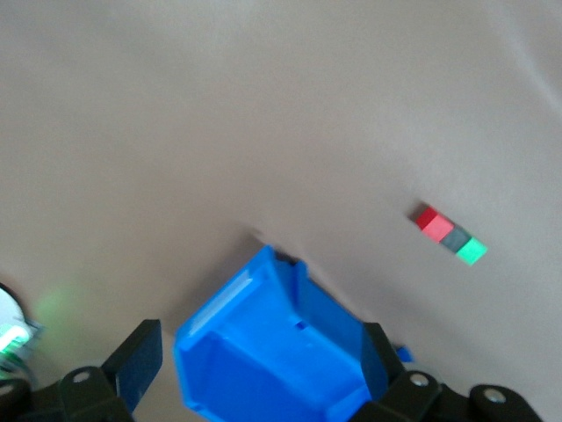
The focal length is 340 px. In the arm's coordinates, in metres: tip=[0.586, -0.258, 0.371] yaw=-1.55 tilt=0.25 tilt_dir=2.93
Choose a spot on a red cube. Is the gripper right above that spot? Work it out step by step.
Red cube: at (434, 224)
Spot straight below the gripper: (290, 175)
Offset right in the picture ≈ 0.212 m
Offset up in the picture ≈ -0.069 m
Picture right, in the arm's axes = (cos(yaw), sin(yaw)) = (cos(-1.55), sin(-1.55)) = (0.021, -1.000)
Picture up, in the arm's axes = (-sin(yaw), cos(yaw)) = (1.000, 0.021)
Move = offset right × picture right + offset up × picture up = 0.212 × (0.021, -1.000) + (-0.069) × (1.000, 0.021) = (-0.065, -0.213) m
New position = tip + move = (0.586, -0.258) + (-0.065, -0.213) = (0.521, -0.471) m
Length of the move = √((-0.065)² + (-0.213)²) = 0.223 m
Lined up (within 0.02 m)? 0.223 ≥ 0.02, so no
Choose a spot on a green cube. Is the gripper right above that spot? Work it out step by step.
Green cube: at (472, 251)
Spot straight below the gripper: (290, 175)
Offset right in the picture ≈ 0.271 m
Offset up in the picture ≈ -0.109 m
Picture right, in the arm's axes = (cos(yaw), sin(yaw)) = (cos(-1.55), sin(-1.55)) = (0.021, -1.000)
Picture up, in the arm's axes = (-sin(yaw), cos(yaw)) = (1.000, 0.021)
Move = offset right × picture right + offset up × picture up = 0.271 × (0.021, -1.000) + (-0.109) × (1.000, 0.021) = (-0.103, -0.273) m
New position = tip + move = (0.586, -0.258) + (-0.103, -0.273) = (0.483, -0.531) m
Length of the move = √((-0.103)² + (-0.273)²) = 0.292 m
Lined up (within 0.02 m)? 0.292 ≥ 0.02, so no
